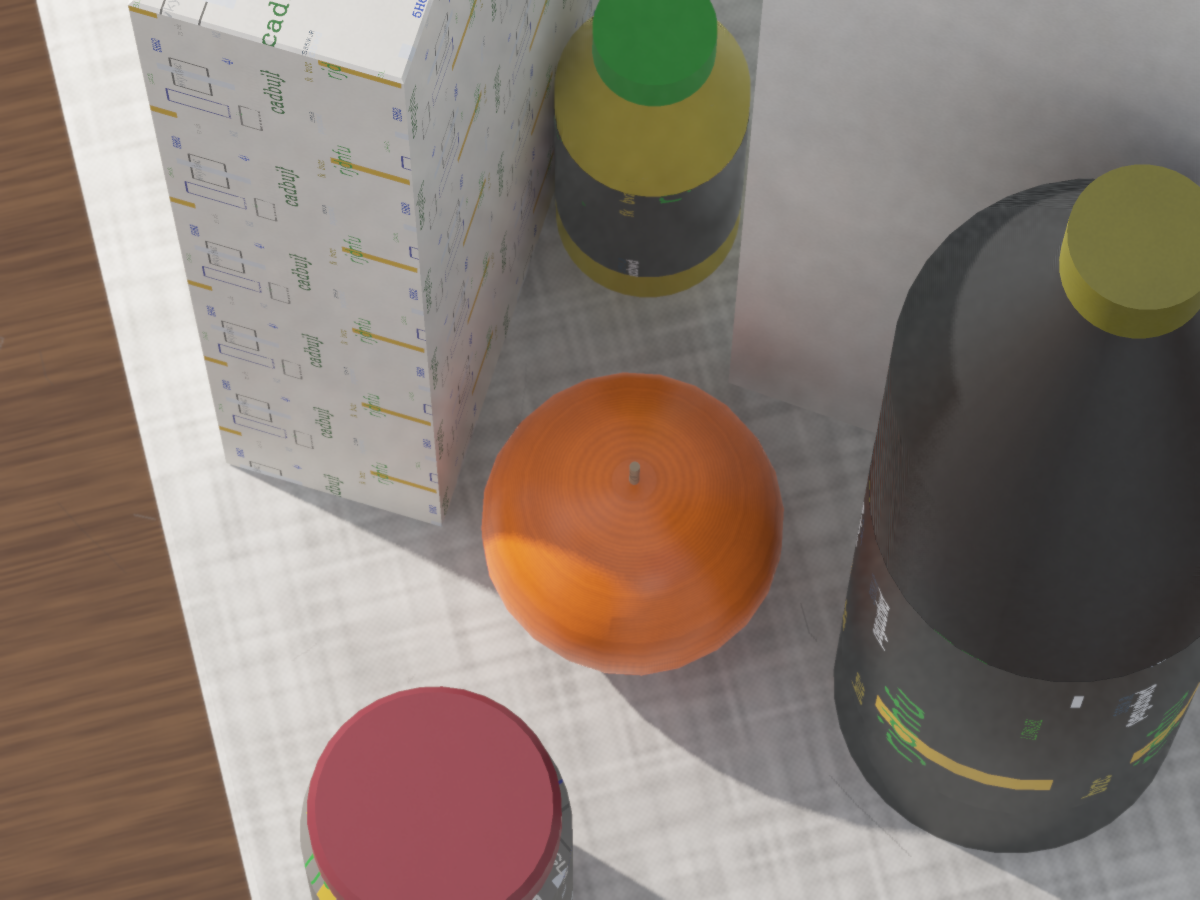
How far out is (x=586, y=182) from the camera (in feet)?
3.893

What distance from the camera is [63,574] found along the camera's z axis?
2049 millimetres

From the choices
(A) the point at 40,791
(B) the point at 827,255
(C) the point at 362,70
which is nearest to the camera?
(C) the point at 362,70

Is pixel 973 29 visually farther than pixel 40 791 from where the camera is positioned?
No

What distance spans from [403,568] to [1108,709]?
221mm

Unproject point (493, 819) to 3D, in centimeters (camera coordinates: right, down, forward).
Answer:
(-2.4, 8.4, 109.2)

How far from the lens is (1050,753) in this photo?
1.108m

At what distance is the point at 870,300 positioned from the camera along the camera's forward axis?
114.9 cm

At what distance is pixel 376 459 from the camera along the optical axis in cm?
118.8

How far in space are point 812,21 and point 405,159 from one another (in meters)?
0.093

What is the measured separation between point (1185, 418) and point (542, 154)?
0.295 metres

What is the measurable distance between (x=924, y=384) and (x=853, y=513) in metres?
0.248

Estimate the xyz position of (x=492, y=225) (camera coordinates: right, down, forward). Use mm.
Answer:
(-26, -54, 1151)

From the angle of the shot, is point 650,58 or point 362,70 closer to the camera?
point 362,70

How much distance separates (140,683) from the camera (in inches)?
80.05

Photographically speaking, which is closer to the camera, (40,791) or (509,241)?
(509,241)

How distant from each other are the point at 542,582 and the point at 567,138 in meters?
0.110

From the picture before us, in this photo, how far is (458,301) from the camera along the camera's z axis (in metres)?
1.129

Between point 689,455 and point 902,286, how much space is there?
70 millimetres

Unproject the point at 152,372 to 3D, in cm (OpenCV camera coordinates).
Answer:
(-11.6, -2.0, 123.8)

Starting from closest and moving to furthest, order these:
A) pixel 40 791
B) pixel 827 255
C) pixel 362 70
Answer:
pixel 362 70 → pixel 827 255 → pixel 40 791

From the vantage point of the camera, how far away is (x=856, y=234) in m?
1.113

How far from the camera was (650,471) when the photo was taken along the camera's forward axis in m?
1.157
